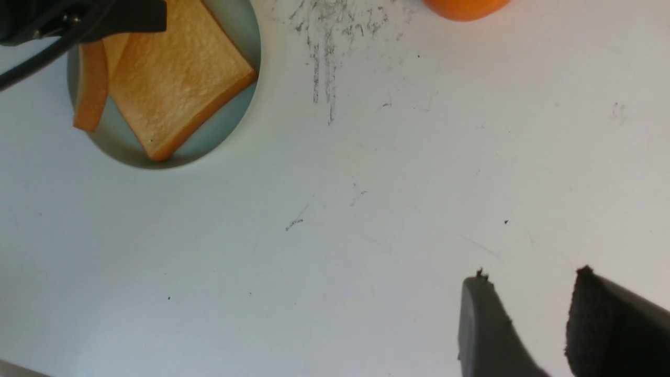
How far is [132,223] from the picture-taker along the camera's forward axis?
42.6 centimetres

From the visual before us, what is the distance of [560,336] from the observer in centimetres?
33.8

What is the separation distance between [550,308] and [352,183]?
17.2 centimetres

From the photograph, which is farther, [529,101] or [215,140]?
[215,140]

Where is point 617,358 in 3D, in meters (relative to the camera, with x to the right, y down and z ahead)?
(0.050, 0.030, 0.088)

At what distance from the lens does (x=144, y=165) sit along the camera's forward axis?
0.41 metres

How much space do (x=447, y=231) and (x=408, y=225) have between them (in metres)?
0.03

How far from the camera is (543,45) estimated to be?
0.35 meters

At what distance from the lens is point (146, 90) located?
39.2 cm

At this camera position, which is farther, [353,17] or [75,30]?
[353,17]

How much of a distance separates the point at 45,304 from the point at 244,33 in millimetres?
311

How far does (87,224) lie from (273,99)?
8.24 inches

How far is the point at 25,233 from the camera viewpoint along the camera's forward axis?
0.45 metres

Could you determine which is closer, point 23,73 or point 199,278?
point 23,73

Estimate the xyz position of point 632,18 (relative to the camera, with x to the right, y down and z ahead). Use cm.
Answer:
(20.1, -12.6, 33.4)

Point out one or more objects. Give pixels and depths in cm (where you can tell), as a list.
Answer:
- orange persimmon (464, 7)
- pale blue-green plate (222, 129): 40.4 cm

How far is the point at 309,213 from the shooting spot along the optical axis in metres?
0.39

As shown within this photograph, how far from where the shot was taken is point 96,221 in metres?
0.43
